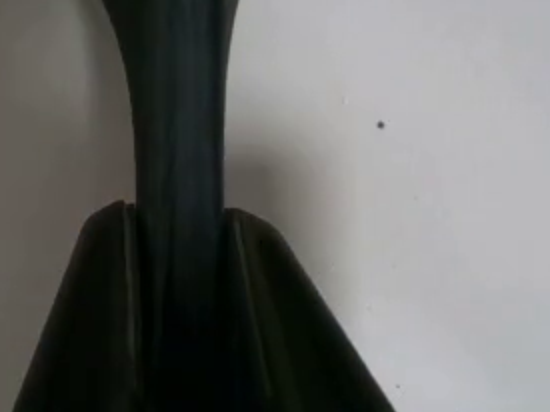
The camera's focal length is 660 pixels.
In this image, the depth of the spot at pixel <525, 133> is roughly 17 cm.
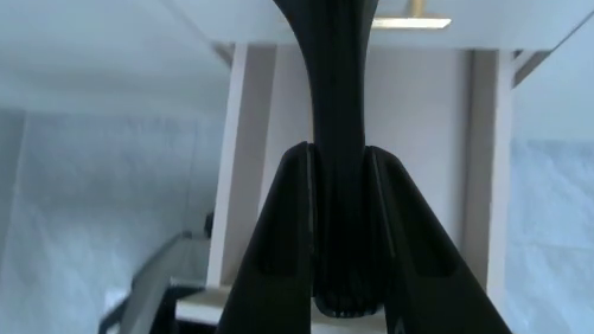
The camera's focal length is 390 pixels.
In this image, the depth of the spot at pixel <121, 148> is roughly 117 cm.
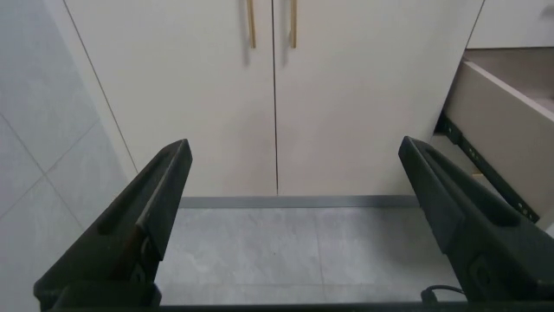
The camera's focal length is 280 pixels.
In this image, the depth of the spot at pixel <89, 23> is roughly 57 cm.
